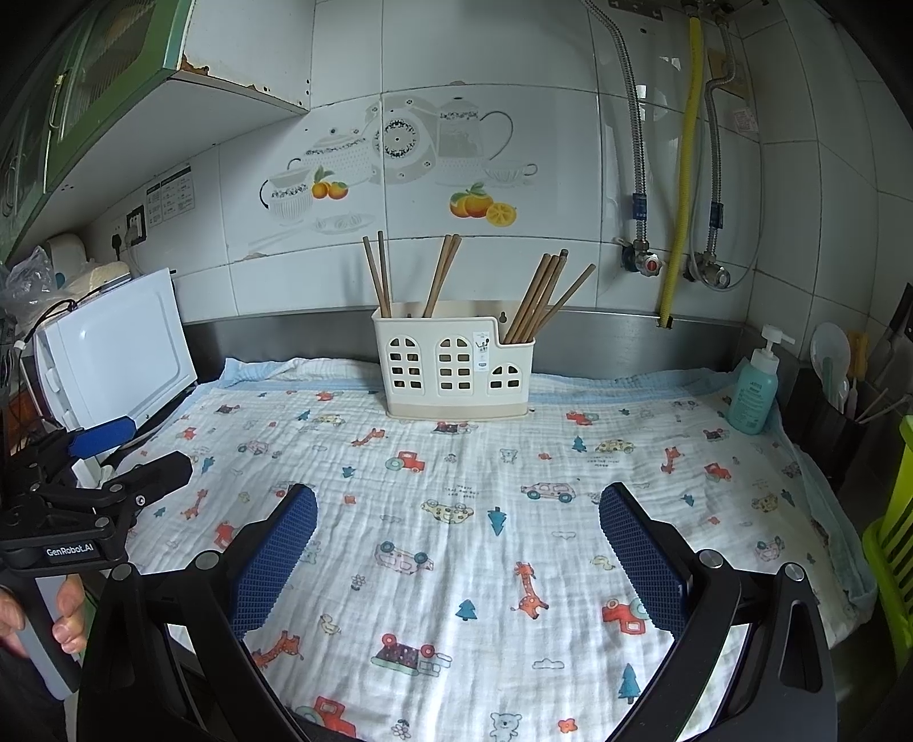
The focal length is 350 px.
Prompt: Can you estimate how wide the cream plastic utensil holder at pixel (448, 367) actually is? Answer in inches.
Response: Roughly 7.4 in

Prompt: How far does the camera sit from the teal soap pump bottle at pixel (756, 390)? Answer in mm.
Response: Roughly 363 mm

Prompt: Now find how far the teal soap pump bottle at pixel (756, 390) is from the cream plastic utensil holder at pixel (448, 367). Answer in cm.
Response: Roughly 44.1 cm

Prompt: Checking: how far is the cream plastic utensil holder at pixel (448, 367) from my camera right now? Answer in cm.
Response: Roughly 42.4 cm

